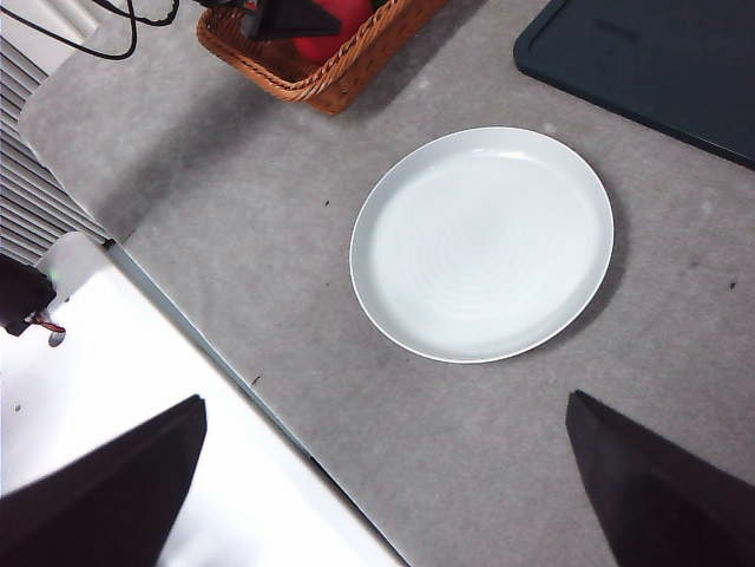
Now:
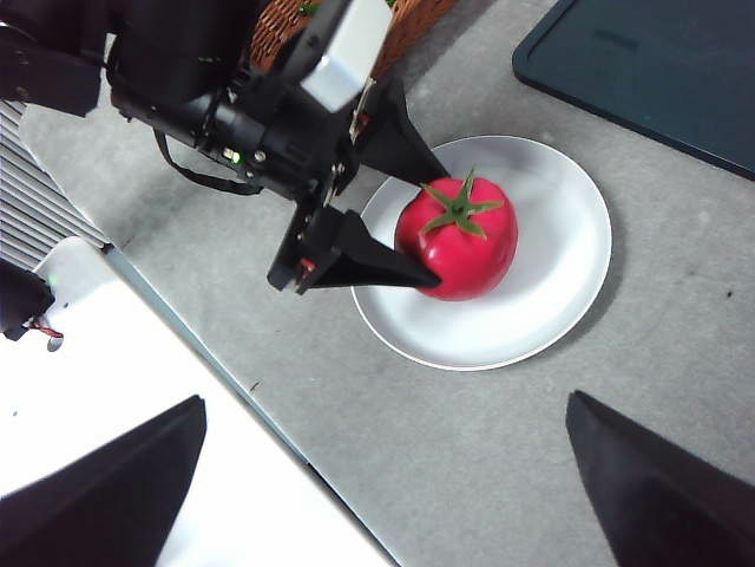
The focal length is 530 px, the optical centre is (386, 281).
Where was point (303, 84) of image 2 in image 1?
moved
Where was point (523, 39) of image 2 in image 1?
[524, 29]
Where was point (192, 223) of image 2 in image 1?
[193, 217]
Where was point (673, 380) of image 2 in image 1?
[675, 372]
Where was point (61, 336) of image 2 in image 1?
[63, 330]
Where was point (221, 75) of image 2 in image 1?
moved
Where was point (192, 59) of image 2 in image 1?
moved
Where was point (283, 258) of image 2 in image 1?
moved
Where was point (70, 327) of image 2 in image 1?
[71, 322]
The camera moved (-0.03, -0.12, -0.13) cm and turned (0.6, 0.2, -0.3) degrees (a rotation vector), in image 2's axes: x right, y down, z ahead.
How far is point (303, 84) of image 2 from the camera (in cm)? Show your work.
Same point in image 1: it moved, so can't triangulate
Estimated depth: about 22.8 cm
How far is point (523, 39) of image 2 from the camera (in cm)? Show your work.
Same point in image 1: (524, 29)
Lens distortion: small
With the camera's turn undone = (524, 29) rotated by (-0.6, -0.2, 0.3) degrees = (523, 37)
Shift in y = 37 - 39 = -2 px, too small to triangulate
Estimated depth: about 46.1 cm
